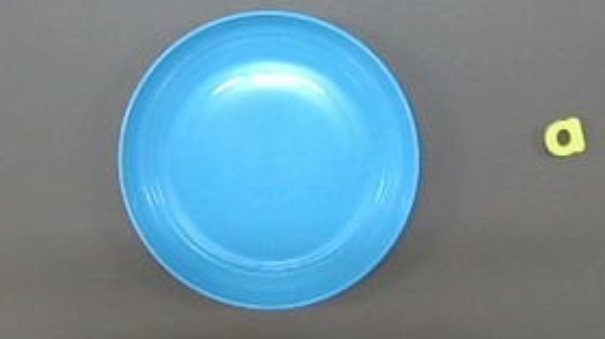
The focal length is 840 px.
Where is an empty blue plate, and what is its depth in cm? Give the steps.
Location: (269, 160)
Edges: (117, 160), (420, 160)
Size in pixels = 420 - 117 = 303 px
Actual size ≈ 19.9 cm
Distance from the camera = focal length * actual size / size in pixels = 840 * 19.9 / 303 = 55.2 cm
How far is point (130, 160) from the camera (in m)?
0.558
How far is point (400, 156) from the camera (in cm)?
55.4
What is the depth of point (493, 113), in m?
0.568
